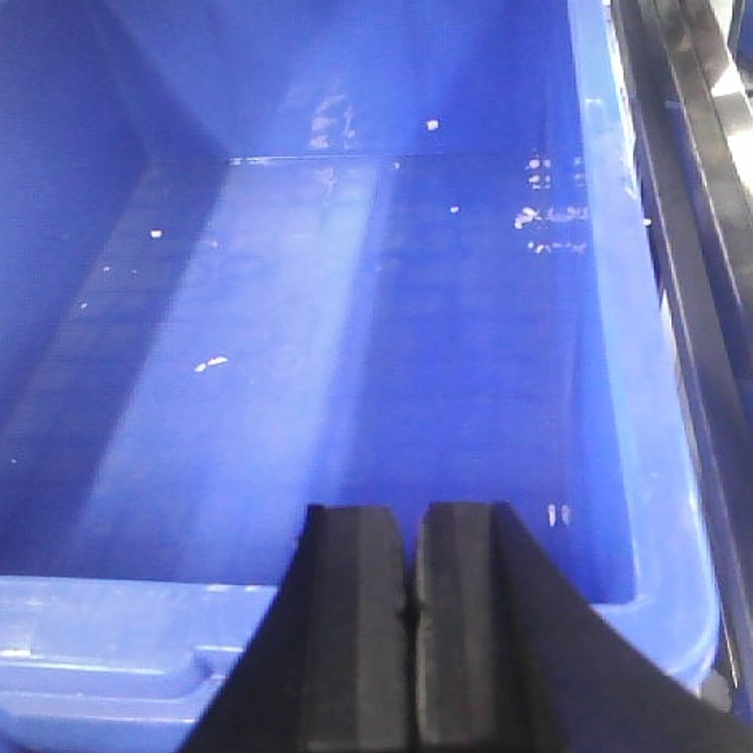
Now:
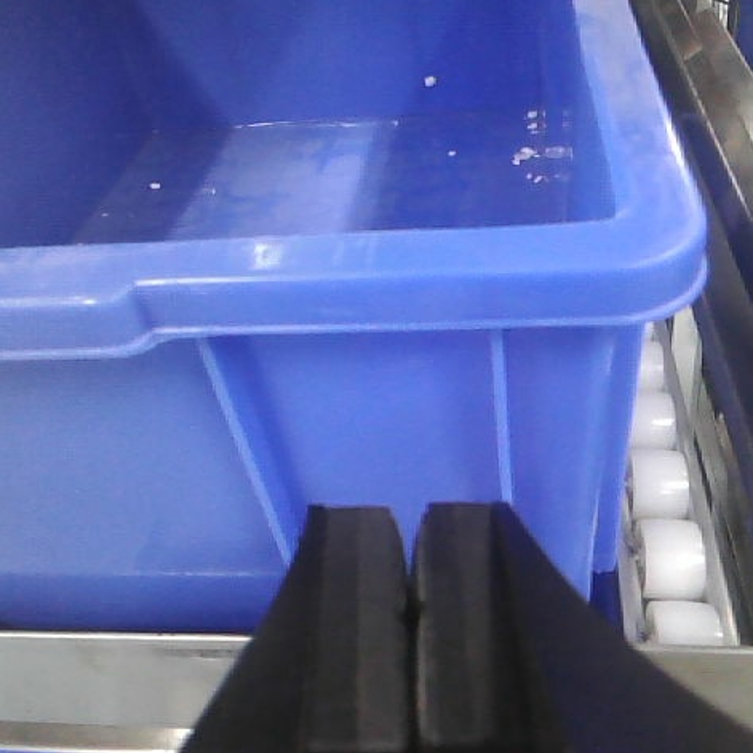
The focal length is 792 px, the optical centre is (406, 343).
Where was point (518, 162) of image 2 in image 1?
[520, 225]
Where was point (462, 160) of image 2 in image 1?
[464, 220]
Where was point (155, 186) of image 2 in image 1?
[156, 234]
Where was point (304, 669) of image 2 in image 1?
on the gripper
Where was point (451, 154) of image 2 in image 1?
[453, 210]
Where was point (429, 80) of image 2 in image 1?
[431, 124]
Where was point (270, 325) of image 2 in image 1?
hidden
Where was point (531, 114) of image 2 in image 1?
[533, 163]
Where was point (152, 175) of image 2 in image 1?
[152, 219]
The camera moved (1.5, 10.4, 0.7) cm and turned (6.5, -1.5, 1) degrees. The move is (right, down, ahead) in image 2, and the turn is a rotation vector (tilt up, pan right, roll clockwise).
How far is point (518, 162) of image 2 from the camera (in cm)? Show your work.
In image 1: (520, 225)
Lens distortion: small
With the camera's turn undone = (520, 225) rotated by (-6.5, 1.5, -1) degrees = (539, 313)
Parallax in y = 313 − 162 = 151 px
Pixels from centre = 313 − 343 = -30 px
Depth = (focal length × move down − pixels from centre × move ahead) ÷ parallax = (792 × 10.4 − (-30) × 0.7) ÷ 151 = (8236.8 − (-21)) ÷ 151 = 8257.8 ÷ 151 = 54.7 cm
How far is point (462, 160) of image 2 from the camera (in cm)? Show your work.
In image 1: (464, 220)
Lens distortion: small
With the camera's turn undone = (464, 220) rotated by (-6.5, 1.5, -1) degrees = (483, 309)
Parallax in y = 309 − 160 = 149 px
Pixels from centre = 309 − 343 = -34 px
Depth = (focal length × move down − pixels from centre × move ahead) ÷ parallax = (792 × 10.4 − (-34) × 0.7) ÷ 149 = (8236.8 − (-23.8)) ÷ 149 = 8260.6 ÷ 149 = 55.4 cm
